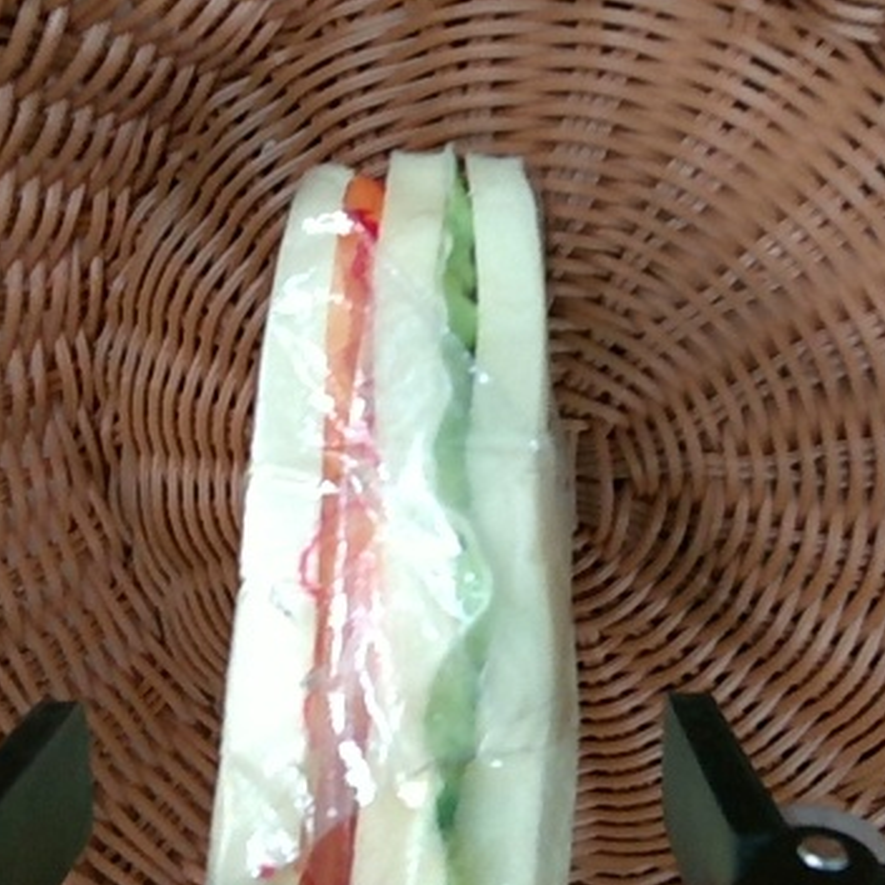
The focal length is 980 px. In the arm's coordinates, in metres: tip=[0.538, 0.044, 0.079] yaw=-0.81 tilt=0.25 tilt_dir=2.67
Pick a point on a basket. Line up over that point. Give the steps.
Basket: pixel (841, 237)
Spot straight below the gripper: (370, 666)
Gap right in the picture ~ 0.079 m
Gap up in the picture ~ 0.064 m
Picture right, in the arm's axes = (cos(yaw), sin(yaw)) = (cos(-0.81), sin(-0.81)) = (0.689, -0.724)
Picture up, in the arm's axes = (-sin(yaw), cos(yaw)) = (0.724, 0.689)
Move = gap right * picture right + gap up * picture up = 0.079 * (0.689, -0.724) + 0.064 * (0.724, 0.689) = (0.101, -0.013) m
Target = tip + move = (0.538, 0.044) + (0.101, -0.013) = (0.639, 0.031) m
Distance to move = sqrt(0.101**2 + (-0.013)**2) = 0.102 m
Lined up already (within 0.02 m)? 0.102 >= 0.02, so no
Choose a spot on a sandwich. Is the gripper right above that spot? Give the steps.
Sandwich: pixel (395, 594)
Spot straight below the gripper: (370, 666)
Gap right in the picture ~ 0.007 m
Gap up in the picture ~ 0.018 m
Picture right, in the arm's axes = (cos(yaw), sin(yaw)) = (cos(-0.81), sin(-0.81)) = (0.689, -0.724)
Picture up, in the arm's axes = (-sin(yaw), cos(yaw)) = (0.724, 0.689)
Move = gap right * picture right + gap up * picture up = 0.007 * (0.689, -0.724) + 0.018 * (0.724, 0.689) = (0.018, 0.007) m
Target = tip + move = (0.538, 0.044) + (0.018, 0.007) = (0.556, 0.051) m
Distance to move = sqrt(0.018**2 + 0.007**2) = 0.019 m
Lined up (within 0.02 m)? 0.019 < 0.02, so yes
